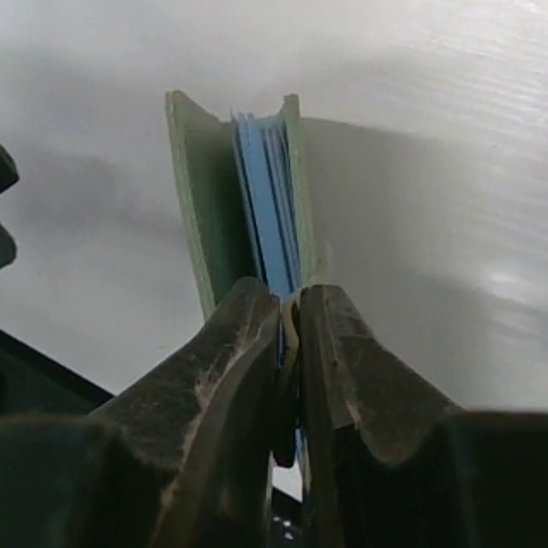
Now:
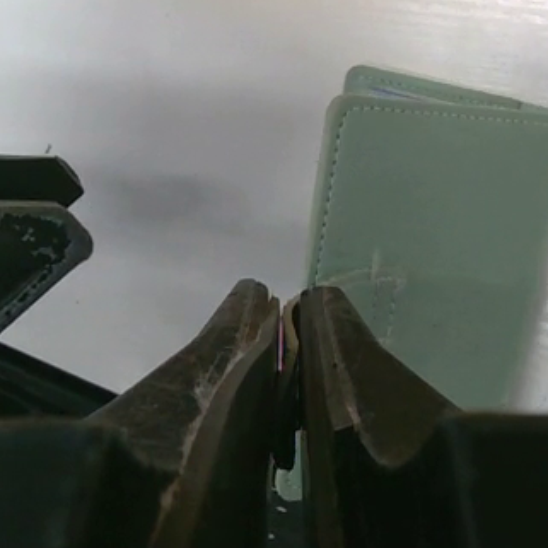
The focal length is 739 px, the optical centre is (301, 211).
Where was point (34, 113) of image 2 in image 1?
out of view
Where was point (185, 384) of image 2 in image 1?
on the gripper
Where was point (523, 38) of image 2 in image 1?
[513, 26]
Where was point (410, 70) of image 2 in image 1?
[387, 48]
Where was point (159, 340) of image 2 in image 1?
[90, 308]
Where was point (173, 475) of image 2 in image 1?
on the gripper
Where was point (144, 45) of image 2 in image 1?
out of view
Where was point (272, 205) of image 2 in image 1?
hidden
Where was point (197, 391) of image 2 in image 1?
on the gripper
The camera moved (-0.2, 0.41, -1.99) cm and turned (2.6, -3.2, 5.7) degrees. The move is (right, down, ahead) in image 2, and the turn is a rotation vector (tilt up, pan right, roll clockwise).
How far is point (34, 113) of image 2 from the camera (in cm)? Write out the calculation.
Match in image 1: out of view, so can't triangulate
Depth by eye ~ 33.9 cm
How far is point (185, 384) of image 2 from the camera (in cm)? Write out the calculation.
Match in image 1: it moves with the camera, so can't triangulate
Depth by eye ~ 9.0 cm
